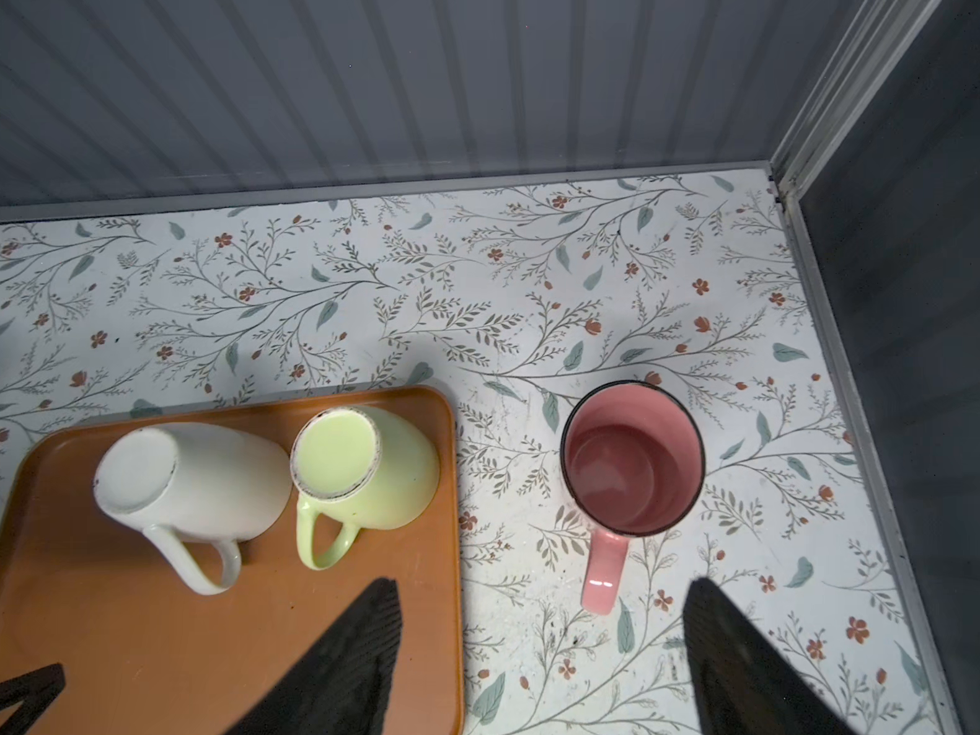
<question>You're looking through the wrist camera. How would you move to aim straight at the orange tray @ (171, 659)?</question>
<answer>left 11.3 inches, then down 9.5 inches</answer>
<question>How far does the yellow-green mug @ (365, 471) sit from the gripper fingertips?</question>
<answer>7.9 inches</answer>
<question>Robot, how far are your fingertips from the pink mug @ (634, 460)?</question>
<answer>10.6 inches</answer>
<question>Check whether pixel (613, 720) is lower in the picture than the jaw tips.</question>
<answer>yes</answer>
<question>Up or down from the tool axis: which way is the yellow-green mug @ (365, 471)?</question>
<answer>down</answer>
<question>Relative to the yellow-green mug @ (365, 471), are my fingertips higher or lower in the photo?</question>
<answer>lower</answer>
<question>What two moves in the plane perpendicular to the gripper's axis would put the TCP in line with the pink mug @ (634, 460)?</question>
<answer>right 2.8 inches, then down 5.4 inches</answer>
